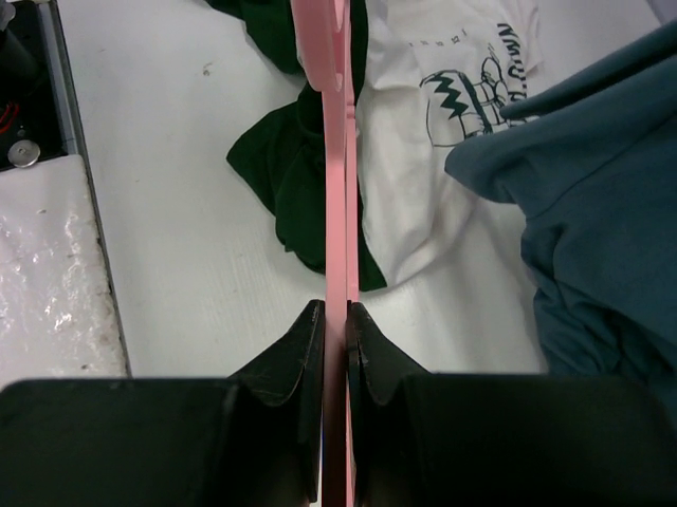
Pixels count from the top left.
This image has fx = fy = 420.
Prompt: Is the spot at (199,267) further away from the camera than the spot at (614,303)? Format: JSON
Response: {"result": true}

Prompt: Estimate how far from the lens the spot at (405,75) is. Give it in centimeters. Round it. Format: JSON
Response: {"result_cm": 43}

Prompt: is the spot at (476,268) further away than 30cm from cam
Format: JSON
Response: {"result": true}

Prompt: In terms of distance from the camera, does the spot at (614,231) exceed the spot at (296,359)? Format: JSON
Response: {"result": true}

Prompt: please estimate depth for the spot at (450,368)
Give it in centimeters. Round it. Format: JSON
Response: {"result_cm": 39}

